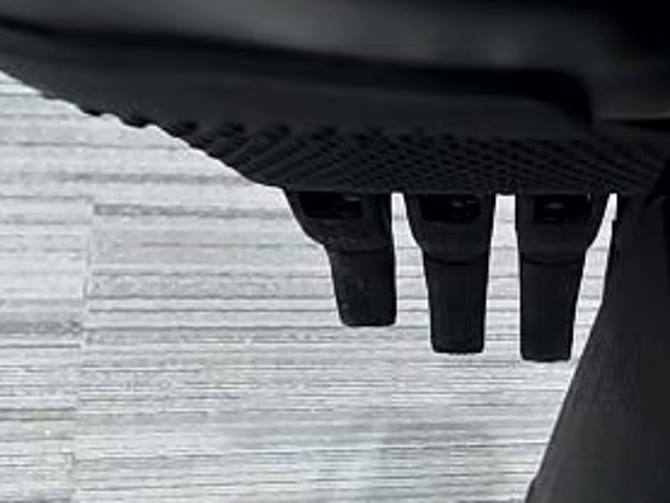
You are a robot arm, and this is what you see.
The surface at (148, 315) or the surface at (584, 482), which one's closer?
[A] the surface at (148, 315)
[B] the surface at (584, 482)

[B] the surface at (584, 482)

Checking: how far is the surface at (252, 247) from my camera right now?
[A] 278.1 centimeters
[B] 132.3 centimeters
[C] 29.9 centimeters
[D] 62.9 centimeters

[D] 62.9 centimeters

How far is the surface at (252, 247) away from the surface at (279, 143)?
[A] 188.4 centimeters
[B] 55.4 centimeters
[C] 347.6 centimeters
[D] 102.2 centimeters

[B] 55.4 centimeters

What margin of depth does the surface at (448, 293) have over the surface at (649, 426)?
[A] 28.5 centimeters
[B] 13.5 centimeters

[B] 13.5 centimeters

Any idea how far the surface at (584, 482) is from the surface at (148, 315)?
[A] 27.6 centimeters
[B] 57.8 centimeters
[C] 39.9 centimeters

[B] 57.8 centimeters

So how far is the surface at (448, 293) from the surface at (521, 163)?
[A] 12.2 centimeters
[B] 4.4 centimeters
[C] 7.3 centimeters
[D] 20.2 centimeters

[A] 12.2 centimeters

